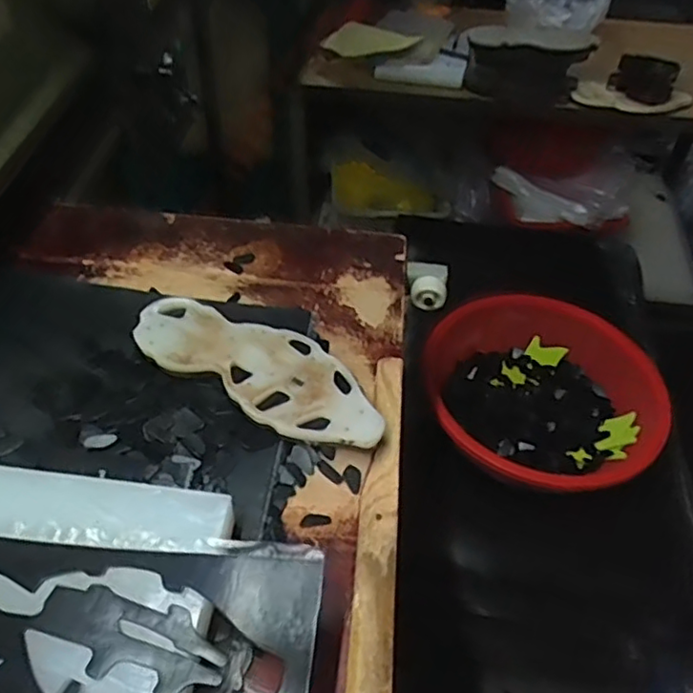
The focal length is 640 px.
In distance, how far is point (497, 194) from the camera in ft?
5.649

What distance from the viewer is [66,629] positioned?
1.420 ft

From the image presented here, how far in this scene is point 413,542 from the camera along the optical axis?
3.342 feet

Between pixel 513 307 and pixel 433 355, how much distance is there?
172 millimetres

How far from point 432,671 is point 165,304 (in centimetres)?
91.8

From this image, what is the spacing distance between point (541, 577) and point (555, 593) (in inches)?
1.31

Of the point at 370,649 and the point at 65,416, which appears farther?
the point at 65,416

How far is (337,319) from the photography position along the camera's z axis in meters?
0.713

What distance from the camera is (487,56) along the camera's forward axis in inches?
52.23

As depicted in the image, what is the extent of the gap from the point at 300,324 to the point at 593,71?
3.547 feet

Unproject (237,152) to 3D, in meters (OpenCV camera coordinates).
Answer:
(-0.286, -0.508, 1.662)

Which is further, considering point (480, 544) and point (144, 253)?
point (480, 544)

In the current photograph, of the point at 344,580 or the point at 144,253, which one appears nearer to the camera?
the point at 344,580

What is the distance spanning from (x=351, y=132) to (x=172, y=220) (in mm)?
967

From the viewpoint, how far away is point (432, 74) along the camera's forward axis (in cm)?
142.3

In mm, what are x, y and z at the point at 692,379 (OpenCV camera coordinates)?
(813, 77, 1494)

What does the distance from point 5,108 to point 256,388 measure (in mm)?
426

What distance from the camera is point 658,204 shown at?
184.4cm

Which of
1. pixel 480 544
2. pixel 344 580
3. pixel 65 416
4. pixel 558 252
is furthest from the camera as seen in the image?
pixel 558 252

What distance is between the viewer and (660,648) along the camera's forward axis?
3.558 ft

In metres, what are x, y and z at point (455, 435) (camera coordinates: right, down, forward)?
(0.166, 0.136, 0.966)

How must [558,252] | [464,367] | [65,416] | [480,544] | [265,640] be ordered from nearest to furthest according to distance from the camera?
1. [265,640]
2. [65,416]
3. [480,544]
4. [464,367]
5. [558,252]

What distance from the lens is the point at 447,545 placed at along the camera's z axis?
1.021m
